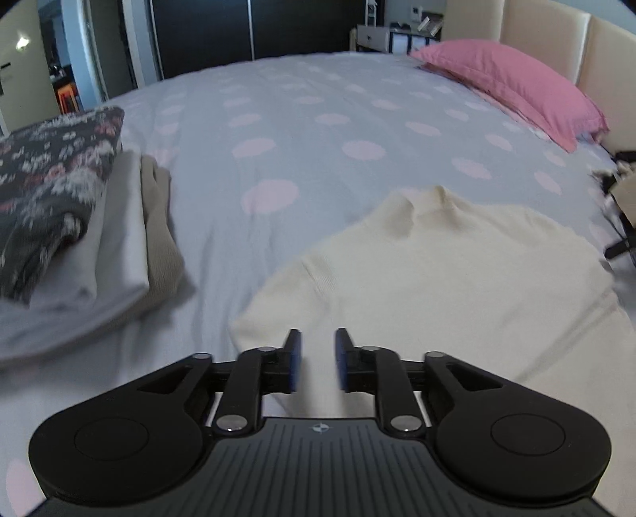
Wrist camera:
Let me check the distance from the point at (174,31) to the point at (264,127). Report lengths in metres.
1.983 metres
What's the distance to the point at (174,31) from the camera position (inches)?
57.7 inches
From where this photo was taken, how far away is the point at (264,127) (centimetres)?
51.5 centimetres
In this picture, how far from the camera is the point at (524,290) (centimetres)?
24.3 centimetres
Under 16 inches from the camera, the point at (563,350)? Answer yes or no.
Yes
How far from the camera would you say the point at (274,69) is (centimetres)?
92.0 centimetres
